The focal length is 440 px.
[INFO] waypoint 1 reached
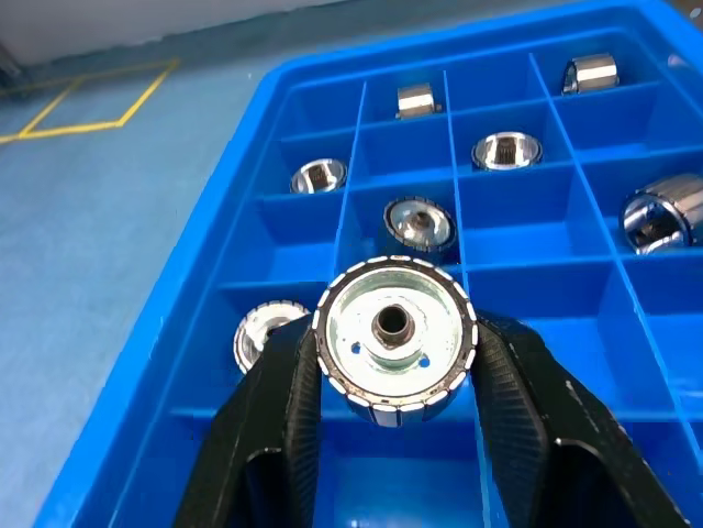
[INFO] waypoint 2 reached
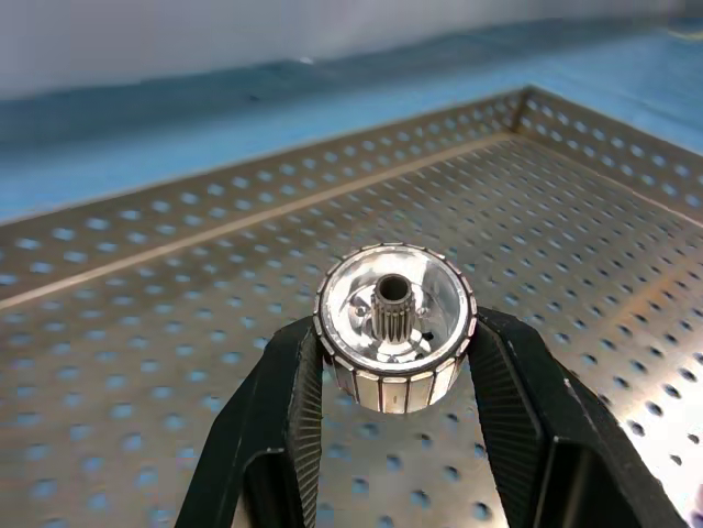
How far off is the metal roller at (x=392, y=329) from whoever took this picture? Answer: ~3.8 in
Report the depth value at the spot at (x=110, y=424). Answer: ~6.6 in
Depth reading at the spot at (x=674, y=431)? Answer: ~7.2 in
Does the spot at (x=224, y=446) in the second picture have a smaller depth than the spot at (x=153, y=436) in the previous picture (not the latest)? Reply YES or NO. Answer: YES
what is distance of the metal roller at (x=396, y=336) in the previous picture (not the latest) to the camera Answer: ~3.6 in
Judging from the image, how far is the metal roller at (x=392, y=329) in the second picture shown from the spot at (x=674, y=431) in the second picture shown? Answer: ~6.6 in
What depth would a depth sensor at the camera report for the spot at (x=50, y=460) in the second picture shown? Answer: ~6.2 in
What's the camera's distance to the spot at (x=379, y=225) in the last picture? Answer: ~10.6 in
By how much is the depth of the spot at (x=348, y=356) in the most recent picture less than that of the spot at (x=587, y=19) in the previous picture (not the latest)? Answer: 5.1 in
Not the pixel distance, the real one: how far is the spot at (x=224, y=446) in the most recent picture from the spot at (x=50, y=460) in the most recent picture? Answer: ~5.4 in
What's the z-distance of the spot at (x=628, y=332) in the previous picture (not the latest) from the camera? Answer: ~5.8 in
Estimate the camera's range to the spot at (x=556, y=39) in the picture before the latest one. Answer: ~9.0 in
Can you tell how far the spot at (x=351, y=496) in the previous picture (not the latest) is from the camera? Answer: ~6.2 in
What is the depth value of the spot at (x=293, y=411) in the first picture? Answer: ~2.7 in
